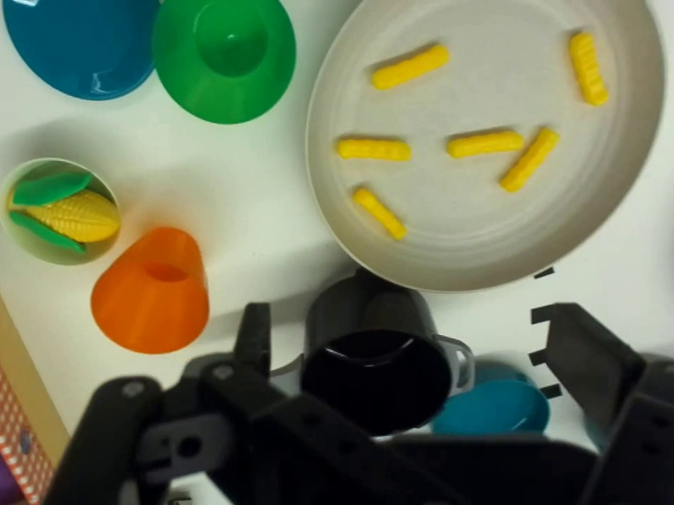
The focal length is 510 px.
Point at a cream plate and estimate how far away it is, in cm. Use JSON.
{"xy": [472, 224], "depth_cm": 41.3}
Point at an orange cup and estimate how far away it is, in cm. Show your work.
Pixel: (149, 302)
Edge pixels: (120, 257), (198, 335)
Apparent size = √((198 - 120)² + (335 - 257)²) = 110 px
Actual size ≈ 7.6 cm
Depth = focal length · actual size / apparent size = 510 · 7.6 / 110 = 35.2 cm
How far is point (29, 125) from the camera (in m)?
0.36
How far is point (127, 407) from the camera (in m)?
0.10
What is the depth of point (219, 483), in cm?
11.4
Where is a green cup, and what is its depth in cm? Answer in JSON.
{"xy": [226, 71], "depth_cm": 28.3}
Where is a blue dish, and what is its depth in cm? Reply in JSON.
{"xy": [87, 50], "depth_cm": 33.6}
